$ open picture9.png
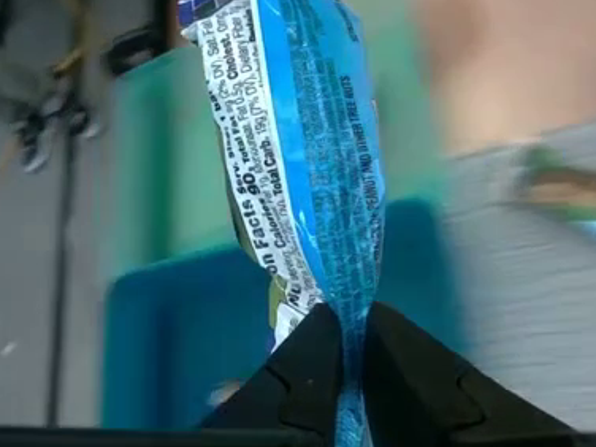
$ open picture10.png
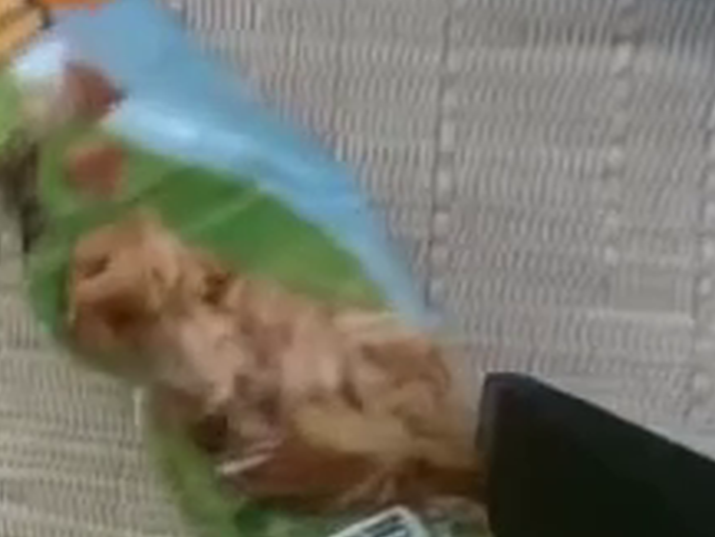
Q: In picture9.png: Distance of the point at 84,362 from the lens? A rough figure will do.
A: 1692 mm.
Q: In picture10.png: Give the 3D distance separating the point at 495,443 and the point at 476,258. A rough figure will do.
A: 35 mm.
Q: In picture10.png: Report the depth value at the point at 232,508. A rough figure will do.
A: 114 mm.
